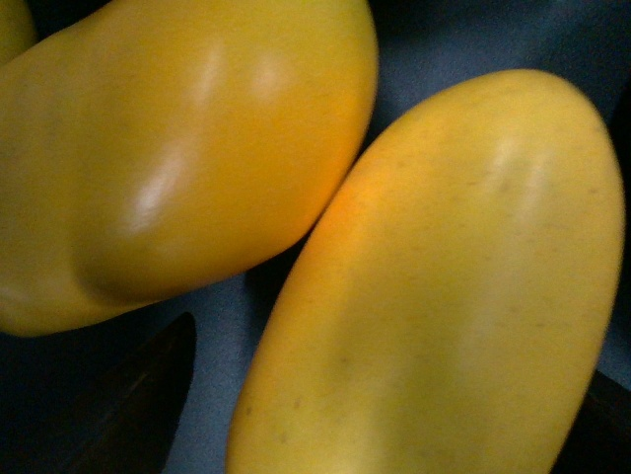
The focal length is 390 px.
**What depth would a depth sensor at the camera report for the yellow-orange mango seen at column 444, row 297? In centimetres, please.**
The depth at the yellow-orange mango seen at column 444, row 297 is 5.8 cm.

**Which has the larger distance to the camera, the spot at pixel column 575, row 21 or the spot at pixel column 365, row 215?**
Of the spot at pixel column 575, row 21 and the spot at pixel column 365, row 215, the more remote from the camera is the spot at pixel column 575, row 21.

**Let me know the depth of the spot at pixel column 482, row 32. In centimetres, please.**
The depth at the spot at pixel column 482, row 32 is 9.4 cm.

